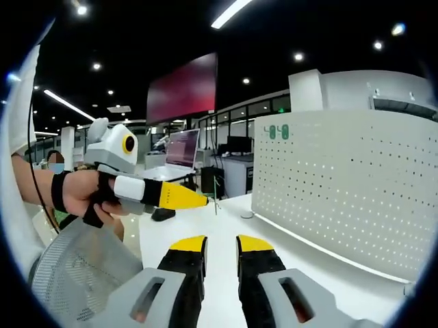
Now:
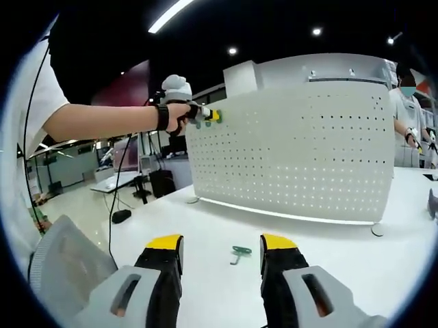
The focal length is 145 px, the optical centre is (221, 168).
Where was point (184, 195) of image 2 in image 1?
[239, 206]
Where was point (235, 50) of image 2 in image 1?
[301, 57]
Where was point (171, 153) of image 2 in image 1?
[227, 152]
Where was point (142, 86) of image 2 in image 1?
[207, 79]
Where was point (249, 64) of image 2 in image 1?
[314, 73]
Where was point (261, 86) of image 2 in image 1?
[325, 98]
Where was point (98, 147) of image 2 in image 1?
[153, 132]
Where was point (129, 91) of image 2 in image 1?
[190, 84]
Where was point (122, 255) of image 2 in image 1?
[153, 262]
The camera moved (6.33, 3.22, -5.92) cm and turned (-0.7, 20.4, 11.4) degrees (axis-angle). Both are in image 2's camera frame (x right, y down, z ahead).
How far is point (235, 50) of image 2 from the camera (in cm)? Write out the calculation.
Same point in image 1: (301, 57)
Lens distortion: too large to triangulate
Depth: about 194.2 cm
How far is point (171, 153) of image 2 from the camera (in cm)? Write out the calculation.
Same point in image 1: (227, 152)
Lens distortion: small
Corrected for the turn = (227, 152) rotated by (0.7, -20.4, -11.4) degrees = (170, 154)
Parallax in x = 170 - 171 = -1 px, too small to triangulate
Depth: about 293.2 cm
